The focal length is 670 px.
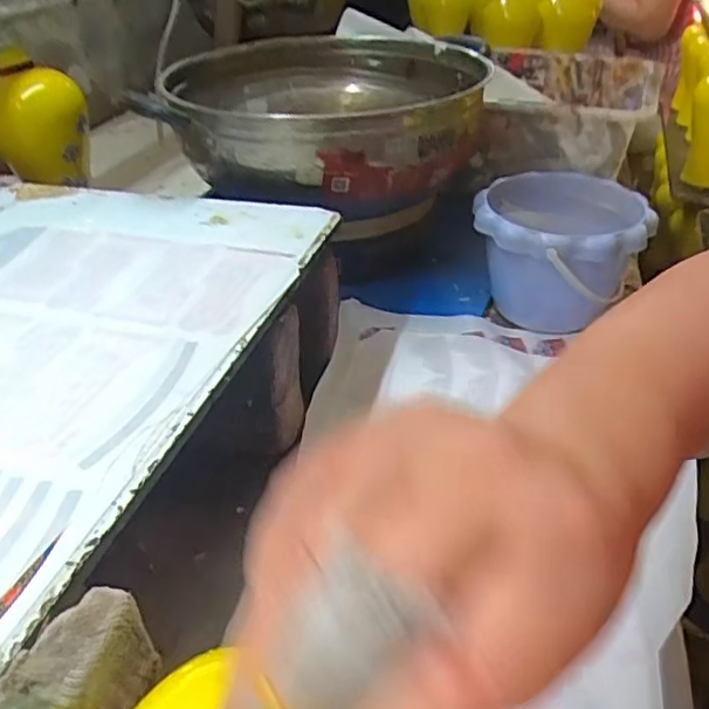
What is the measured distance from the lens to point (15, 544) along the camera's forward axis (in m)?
0.291

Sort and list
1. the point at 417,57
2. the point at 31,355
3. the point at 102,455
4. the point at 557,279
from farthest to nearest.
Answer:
1. the point at 417,57
2. the point at 557,279
3. the point at 31,355
4. the point at 102,455

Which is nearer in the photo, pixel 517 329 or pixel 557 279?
pixel 557 279

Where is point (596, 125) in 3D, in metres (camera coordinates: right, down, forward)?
(0.279, -0.264, 0.768)

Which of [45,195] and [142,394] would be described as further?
[45,195]

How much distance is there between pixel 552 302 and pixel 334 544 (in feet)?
1.631

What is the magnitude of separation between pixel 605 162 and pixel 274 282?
52.8 cm

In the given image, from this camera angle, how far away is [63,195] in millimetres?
605

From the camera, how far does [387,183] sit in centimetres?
58.9

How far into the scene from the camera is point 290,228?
519 millimetres

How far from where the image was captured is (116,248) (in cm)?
51.2

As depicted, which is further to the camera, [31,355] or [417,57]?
[417,57]

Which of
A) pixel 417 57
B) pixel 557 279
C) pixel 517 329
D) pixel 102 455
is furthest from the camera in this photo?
pixel 417 57

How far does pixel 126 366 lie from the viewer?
386mm

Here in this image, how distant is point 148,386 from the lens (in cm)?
36.9

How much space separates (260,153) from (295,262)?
144 mm

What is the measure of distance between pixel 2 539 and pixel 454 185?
72.9 cm

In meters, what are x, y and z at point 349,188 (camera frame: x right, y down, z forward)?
(-0.005, -0.145, 0.585)

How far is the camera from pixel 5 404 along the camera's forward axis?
1.203ft

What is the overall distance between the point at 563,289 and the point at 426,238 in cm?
18.0

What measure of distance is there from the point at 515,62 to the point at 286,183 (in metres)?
0.714

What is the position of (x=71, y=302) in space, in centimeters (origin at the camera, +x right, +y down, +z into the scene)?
(-19.1, -3.5, 45.0)

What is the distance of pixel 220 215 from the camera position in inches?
21.50
